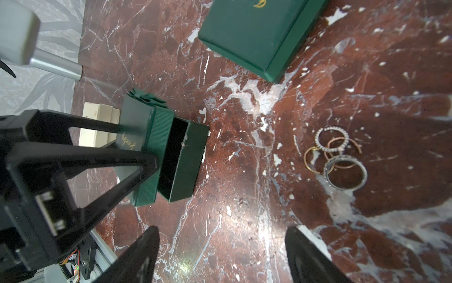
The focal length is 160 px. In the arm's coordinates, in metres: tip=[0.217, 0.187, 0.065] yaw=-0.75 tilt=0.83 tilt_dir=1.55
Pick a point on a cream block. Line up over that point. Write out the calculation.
Cream block: at (95, 138)
Spot straight below the gripper: (259, 210)
Offset right in the image ≈ -0.289 m
Offset up in the image ≈ 0.077 m
Image right, in the arm's axes = (cos(yaw), sin(yaw)) = (cos(-0.75), sin(-0.75)) = (0.732, -0.682)
Image up, in the arm's axes = (-sin(yaw), cos(yaw)) = (0.682, 0.732)
Move = offset right × image right + offset up × image up = -0.289 × (0.732, -0.682) + 0.077 × (0.682, 0.732) = (-0.159, 0.253) m
Target = tip + move = (0.217, 0.187) + (-0.159, 0.253) = (0.058, 0.440) m
Distance to move = √((-0.159)² + 0.253²) = 0.299 m
Already lined up (within 0.02 m)? 0.299 ≥ 0.02, so no
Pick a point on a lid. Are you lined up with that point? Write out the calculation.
Lid: at (144, 137)
Spot straight below the gripper: (259, 210)
Offset right in the image ≈ -0.069 m
Offset up in the image ≈ 0.058 m
Image right, in the arm's axes = (cos(yaw), sin(yaw)) = (cos(-0.75), sin(-0.75)) = (0.732, -0.682)
Image up, in the arm's axes = (-sin(yaw), cos(yaw)) = (0.682, 0.732)
Move = offset right × image right + offset up × image up = -0.069 × (0.732, -0.682) + 0.058 × (0.682, 0.732) = (-0.011, 0.090) m
Target = tip + move = (0.217, 0.187) + (-0.011, 0.090) = (0.206, 0.277) m
Distance to move = √((-0.011)² + 0.090²) = 0.091 m
Lined up (within 0.02 m)? 0.091 ≥ 0.02, so no
